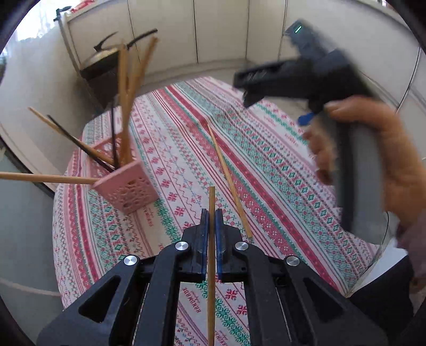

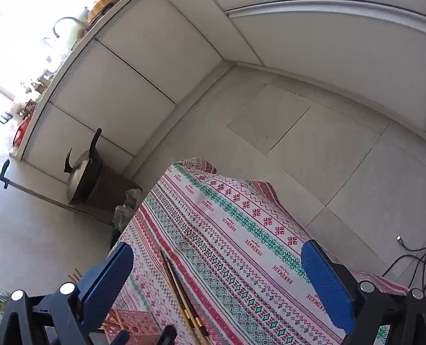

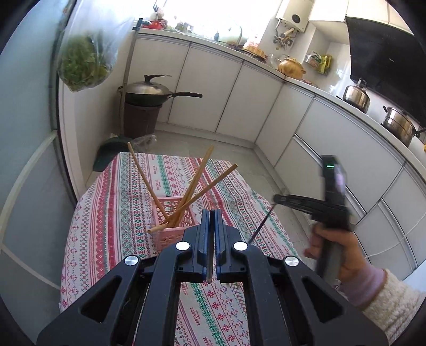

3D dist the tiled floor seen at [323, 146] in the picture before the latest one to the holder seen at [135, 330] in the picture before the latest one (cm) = 72
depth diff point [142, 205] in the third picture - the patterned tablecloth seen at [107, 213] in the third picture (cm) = 6
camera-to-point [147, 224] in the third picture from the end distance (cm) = 23
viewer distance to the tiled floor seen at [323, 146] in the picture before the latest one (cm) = 61
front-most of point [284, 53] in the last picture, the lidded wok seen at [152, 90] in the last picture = lidded wok seen at [152, 90] in the last picture
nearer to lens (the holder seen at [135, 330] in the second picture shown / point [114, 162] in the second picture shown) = holder seen at [135, 330] in the second picture shown
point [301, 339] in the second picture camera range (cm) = 20
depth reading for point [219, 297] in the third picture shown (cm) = 27
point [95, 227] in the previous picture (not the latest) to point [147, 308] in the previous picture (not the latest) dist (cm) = 82
